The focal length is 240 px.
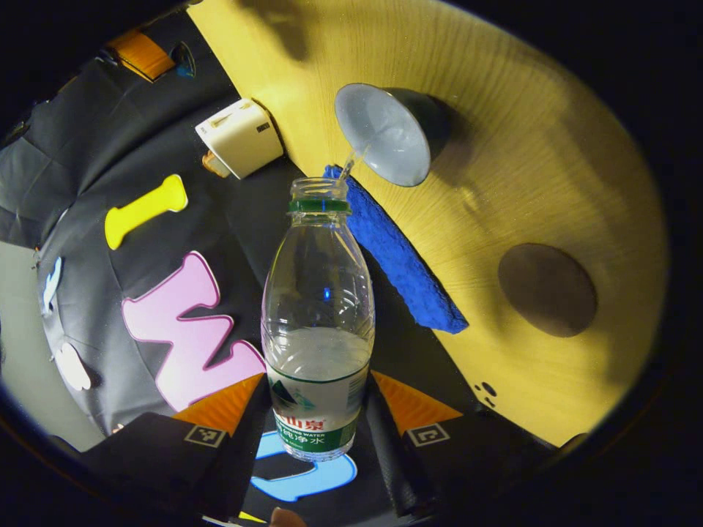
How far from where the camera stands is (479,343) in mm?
298

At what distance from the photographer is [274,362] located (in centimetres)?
10.2

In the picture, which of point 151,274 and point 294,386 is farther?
point 151,274

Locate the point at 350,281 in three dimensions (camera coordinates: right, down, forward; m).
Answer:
(0.000, 0.009, 0.103)

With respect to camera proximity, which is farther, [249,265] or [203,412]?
[249,265]

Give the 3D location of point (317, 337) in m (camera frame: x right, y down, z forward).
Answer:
(-0.014, 0.036, 0.098)

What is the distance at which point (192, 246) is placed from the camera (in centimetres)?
50.0

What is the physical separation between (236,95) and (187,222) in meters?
0.642

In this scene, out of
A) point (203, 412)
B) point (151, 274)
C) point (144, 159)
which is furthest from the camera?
point (144, 159)

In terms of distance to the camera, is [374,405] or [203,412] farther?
[374,405]

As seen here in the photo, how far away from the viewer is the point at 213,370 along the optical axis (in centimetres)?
40.6

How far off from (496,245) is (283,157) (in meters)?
0.679

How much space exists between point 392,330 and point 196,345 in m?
0.445

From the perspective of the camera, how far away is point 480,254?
18.4cm

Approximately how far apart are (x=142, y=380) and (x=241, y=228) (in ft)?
1.834

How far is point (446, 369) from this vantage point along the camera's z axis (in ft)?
1.624

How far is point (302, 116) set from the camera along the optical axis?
0.337 meters

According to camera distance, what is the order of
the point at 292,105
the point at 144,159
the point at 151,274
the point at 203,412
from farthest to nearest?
1. the point at 144,159
2. the point at 151,274
3. the point at 292,105
4. the point at 203,412

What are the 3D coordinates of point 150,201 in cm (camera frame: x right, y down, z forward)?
(-61.3, -23.0, 51.6)

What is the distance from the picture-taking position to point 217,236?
1.706 ft

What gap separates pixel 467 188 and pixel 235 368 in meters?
0.528

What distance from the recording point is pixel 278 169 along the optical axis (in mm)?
628

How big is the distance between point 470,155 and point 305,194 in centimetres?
10.5
